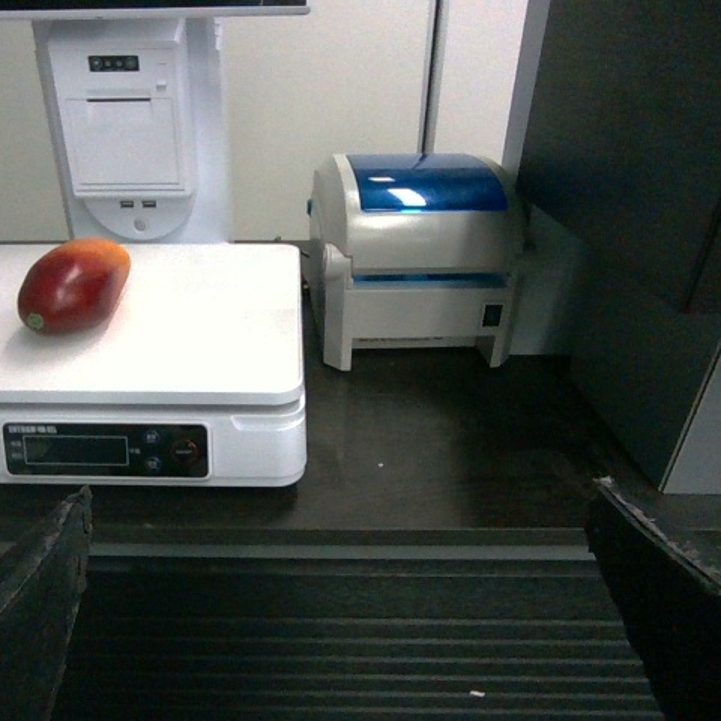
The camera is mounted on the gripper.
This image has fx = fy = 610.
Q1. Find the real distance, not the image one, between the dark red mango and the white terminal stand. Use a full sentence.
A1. The actual distance between the dark red mango and the white terminal stand is close to 0.265m.

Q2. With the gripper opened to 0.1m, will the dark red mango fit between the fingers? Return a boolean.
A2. true

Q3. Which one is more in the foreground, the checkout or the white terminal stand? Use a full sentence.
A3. In the comparison between the checkout and the white terminal stand, the closer to the camera is the checkout.

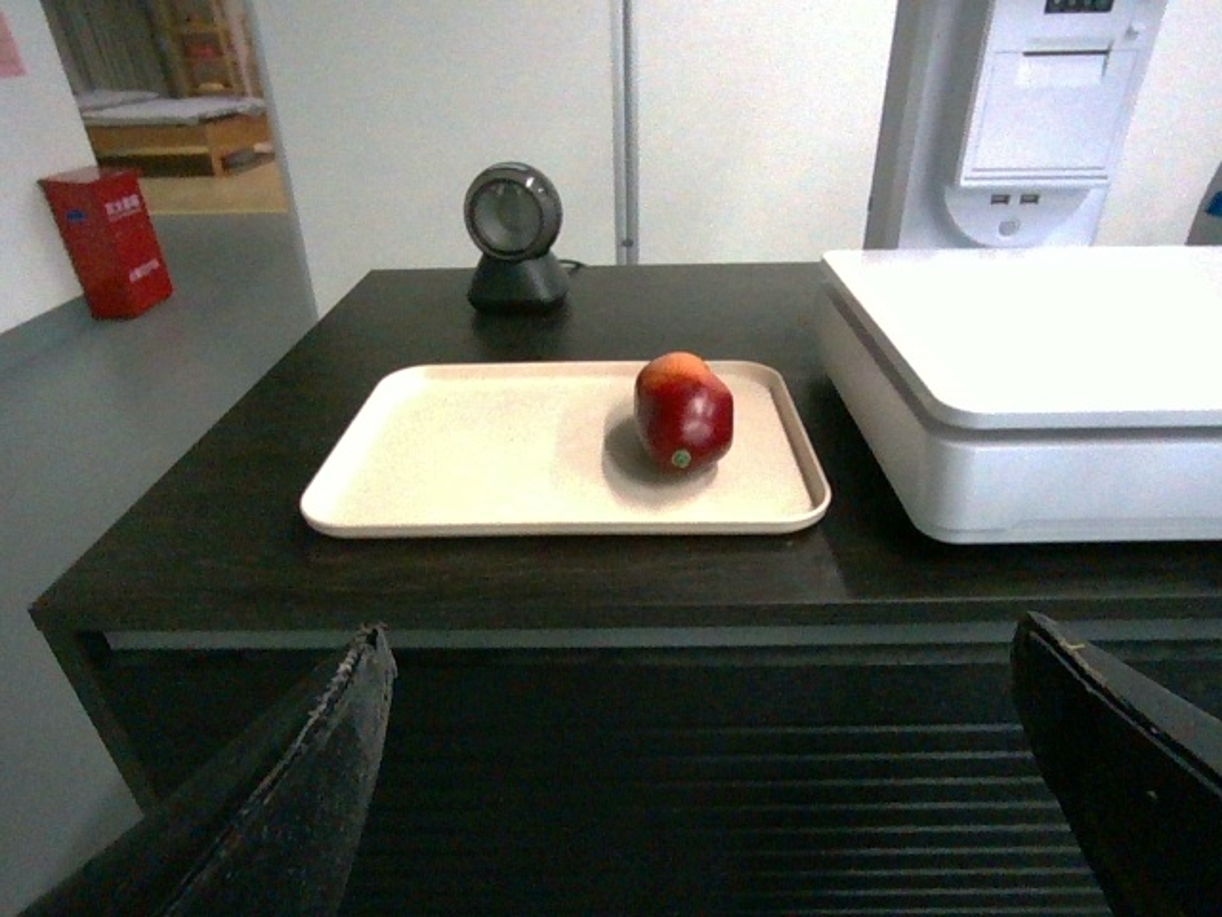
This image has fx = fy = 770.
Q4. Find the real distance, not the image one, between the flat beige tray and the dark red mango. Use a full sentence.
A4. The actual distance between the flat beige tray and the dark red mango is close to 0.141m.

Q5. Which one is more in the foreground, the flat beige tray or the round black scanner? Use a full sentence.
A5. In the comparison between the flat beige tray and the round black scanner, the closer to the camera is the flat beige tray.

